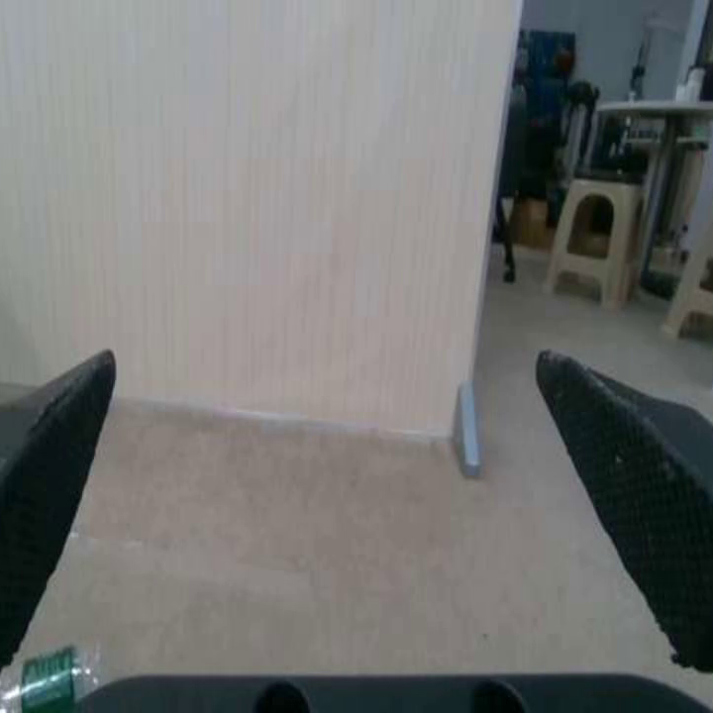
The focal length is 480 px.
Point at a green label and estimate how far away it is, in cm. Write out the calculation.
Location: (48, 674)
Opposite edges: (22, 679), (73, 679)
Apparent size = 73 − 22 = 51 px
Actual size ≈ 5.6 cm
Depth = focal length × actual size / apparent size = 480 × 5.6 / 51 = 52.7 cm
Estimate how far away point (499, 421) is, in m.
1.32
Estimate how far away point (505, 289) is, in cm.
263.7
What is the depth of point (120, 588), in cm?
73.6
